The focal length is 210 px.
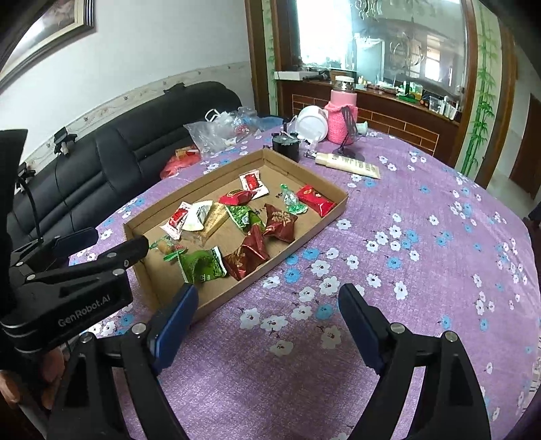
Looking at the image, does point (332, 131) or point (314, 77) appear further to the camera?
point (314, 77)

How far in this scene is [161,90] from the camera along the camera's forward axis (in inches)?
40.70

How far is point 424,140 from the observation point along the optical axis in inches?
31.41

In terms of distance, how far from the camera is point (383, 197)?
33.6cm

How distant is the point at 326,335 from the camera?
191mm

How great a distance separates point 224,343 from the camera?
19.1 centimetres

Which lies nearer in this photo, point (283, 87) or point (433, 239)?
point (433, 239)

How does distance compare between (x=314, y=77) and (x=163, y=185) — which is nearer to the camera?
(x=163, y=185)

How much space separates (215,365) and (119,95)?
1456 mm

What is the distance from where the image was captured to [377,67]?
175.2 centimetres

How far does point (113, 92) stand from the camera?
2.628ft

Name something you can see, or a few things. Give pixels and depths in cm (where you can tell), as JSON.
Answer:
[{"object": "cream tube", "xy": [348, 164], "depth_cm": 38.8}, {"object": "red packet", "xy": [316, 200], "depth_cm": 30.6}, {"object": "shallow cardboard tray", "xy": [334, 206]}, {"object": "white packet", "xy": [197, 215], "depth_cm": 28.0}, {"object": "black pot", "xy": [285, 145], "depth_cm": 38.7}, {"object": "pink knitted bottle", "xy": [338, 117]}]

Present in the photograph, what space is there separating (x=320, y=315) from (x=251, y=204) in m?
0.198

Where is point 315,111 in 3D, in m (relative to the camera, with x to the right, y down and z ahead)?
(0.121, -0.297, 0.461)

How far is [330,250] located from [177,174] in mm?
361

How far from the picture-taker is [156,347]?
0.064 m

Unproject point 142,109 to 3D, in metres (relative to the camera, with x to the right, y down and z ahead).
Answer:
(-0.737, -0.698, 0.913)

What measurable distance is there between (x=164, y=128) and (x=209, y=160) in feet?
2.713
